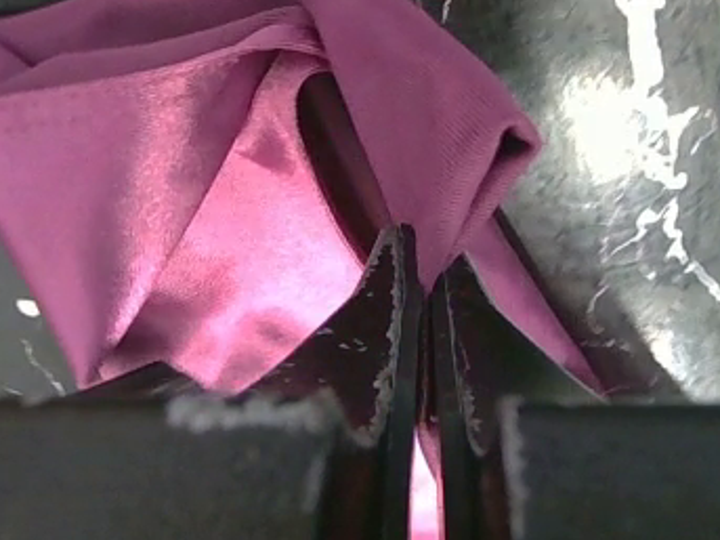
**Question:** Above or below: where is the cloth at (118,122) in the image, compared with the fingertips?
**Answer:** The cloth at (118,122) appears above the fingertips in the image.

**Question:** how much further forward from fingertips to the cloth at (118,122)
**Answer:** Measured along the approach axis, the fingertips are short of the cloth at (118,122) by 26 mm.

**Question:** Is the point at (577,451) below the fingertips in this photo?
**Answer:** Yes.

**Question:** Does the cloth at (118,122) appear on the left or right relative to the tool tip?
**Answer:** For alignment with the cloth at (118,122), the direction of travel is left.

